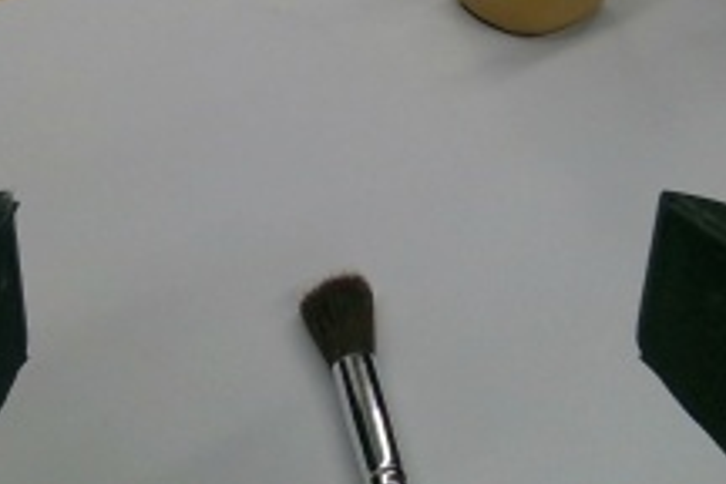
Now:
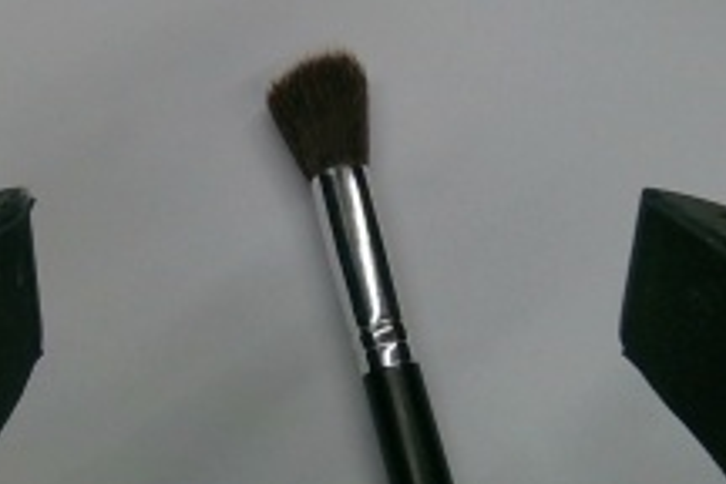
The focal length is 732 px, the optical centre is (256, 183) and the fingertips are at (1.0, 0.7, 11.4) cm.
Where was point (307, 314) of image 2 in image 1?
[328, 468]
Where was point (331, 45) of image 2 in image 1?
[347, 269]
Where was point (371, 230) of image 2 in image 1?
[378, 398]
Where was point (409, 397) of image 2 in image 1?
out of view
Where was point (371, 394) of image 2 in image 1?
out of view
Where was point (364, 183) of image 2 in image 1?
[372, 366]
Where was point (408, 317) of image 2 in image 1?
[407, 466]
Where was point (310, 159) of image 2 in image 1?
[333, 349]
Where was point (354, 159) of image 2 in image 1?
[365, 349]
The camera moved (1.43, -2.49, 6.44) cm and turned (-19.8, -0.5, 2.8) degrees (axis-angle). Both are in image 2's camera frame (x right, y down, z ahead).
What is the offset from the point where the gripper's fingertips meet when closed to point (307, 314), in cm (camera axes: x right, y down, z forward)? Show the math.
In image 1: (328, 468)
Lens distortion: small
Without the rotation = (328, 468) rotated by (19.8, 0.5, -2.8) degrees = (336, 198)
Parallax in y = 198 - 314 = -116 px
Pixels from centre = 198 - 183 = 15 px
Depth = (focal length · move down - pixels from centre · move ahead) / parallax = (732 · (-2.49) - 15 · 6.44) / (-116) = (-1822.68 - 96.6) / (-116) = -1919.28 / (-116) = 16.5 cm
Right of the camera = (x - centre x) · depth / focal length = (307 - 256) · 16.5 / 732 = 1.1 cm
Down from the camera = (y - centre y) · depth / focal length = (314 - 183) · 16.5 / 732 = 3.0 cm
From the fingertips = (right, down, depth) - fingertips = (1.1, 3.0, 16.5) - (1.0, 0.7, 11.4) = (0.1, 2.3, 5.1) cm
Would closing now pinch that exact spot? no
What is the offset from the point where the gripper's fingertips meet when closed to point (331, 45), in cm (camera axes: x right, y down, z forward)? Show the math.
In image 1: (347, 269)
Lens distortion: small
Without the rotation = (347, 269) rotated by (19.8, 0.5, -2.8) degrees = (353, 8)
Parallax in y = 8 - 45 = -37 px
Pixels from centre = 8 - 183 = -175 px
Depth = (focal length · move down - pixels from centre · move ahead) / parallax = (732 · (-2.49) - (-175) · 6.44) / (-37) = (-1822.68 - (-1127)) / (-37) = -695.68 / (-37) = 18.8 cm
Right of the camera = (x - centre x) · depth / focal length = (331 - 256) · 18.8 / 732 = 1.9 cm
Down from the camera = (y - centre y) · depth / focal length = (45 - 183) · 18.8 / 732 = -3.5 cm
From the fingertips = (right, down, depth) - fingertips = (1.9, -3.5, 18.8) - (1.0, 0.7, 11.4) = (0.9, -4.2, 7.4) cm
Would closing now pinch that exact spot? no
